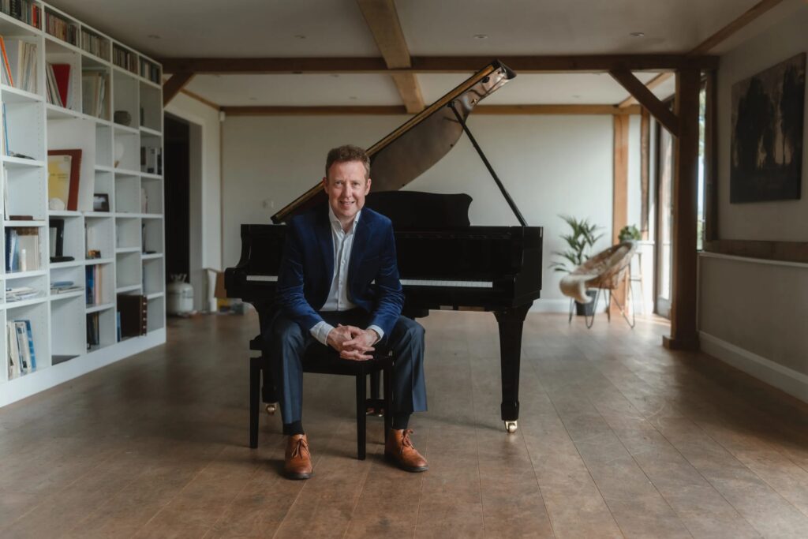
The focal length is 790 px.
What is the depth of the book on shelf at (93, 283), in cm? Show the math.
Edge pixels: (93, 264), (94, 305)
Actual size: about 28.0 cm
Apparent size = sqrt((94 - 93)^2 + (305 - 264)^2) = 41 px
Depth = focal length * actual size / apparent size = 790 * 28.0 / 41 = 539.5 cm
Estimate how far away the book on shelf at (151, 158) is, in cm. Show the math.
Edge pixels: (150, 145), (150, 173)
Actual size: about 22.2 cm
Apparent size = 173 - 145 = 28 px
Depth = focal length * actual size / apparent size = 790 * 22.2 / 28 = 626.4 cm
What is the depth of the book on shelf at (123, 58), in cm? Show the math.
Edge pixels: (113, 44), (137, 72)
Actual size: about 27.0 cm
Apparent size = sqrt((137 - 113)^2 + (72 - 44)^2) = 37 px
Depth = focal length * actual size / apparent size = 790 * 27.0 / 37 = 576.5 cm
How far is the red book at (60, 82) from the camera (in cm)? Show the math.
Edge pixels: (54, 63), (66, 107)
Actual size: about 28.3 cm
Apparent size = sqrt((66 - 54)^2 + (107 - 63)^2) = 46 px
Depth = focal length * actual size / apparent size = 790 * 28.3 / 46 = 486.0 cm
